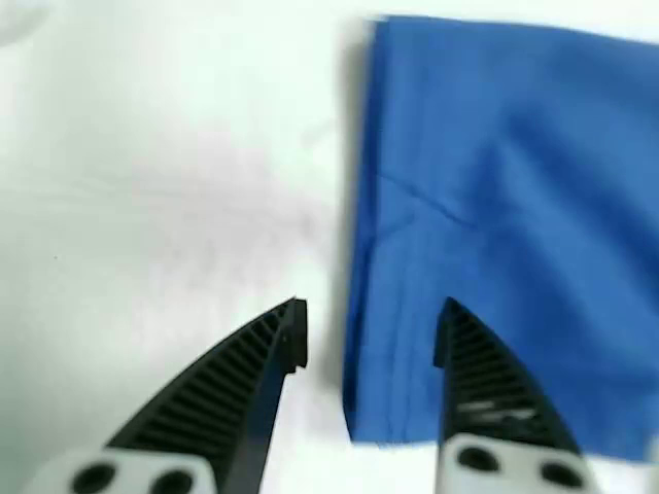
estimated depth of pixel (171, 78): 17.8 cm.
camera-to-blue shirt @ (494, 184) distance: 16.7 cm.
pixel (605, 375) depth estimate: 16.4 cm.
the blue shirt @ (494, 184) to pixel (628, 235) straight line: 5.0 cm.
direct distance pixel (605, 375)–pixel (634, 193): 6.4 cm.
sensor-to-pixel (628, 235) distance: 16.4 cm.
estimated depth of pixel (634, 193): 16.3 cm.
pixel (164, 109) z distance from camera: 17.9 cm.
